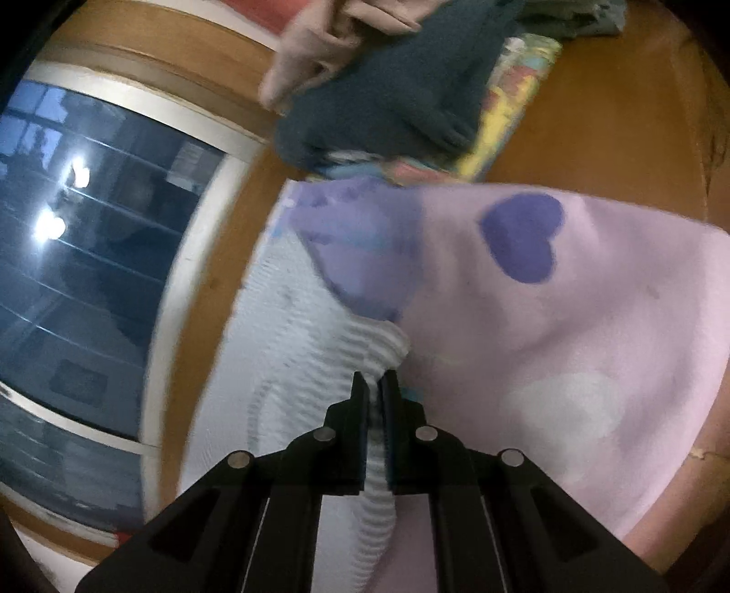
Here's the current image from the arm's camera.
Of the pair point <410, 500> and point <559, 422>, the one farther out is point <410, 500>.
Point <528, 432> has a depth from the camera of nine centimetres.
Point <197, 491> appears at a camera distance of five centimetres.
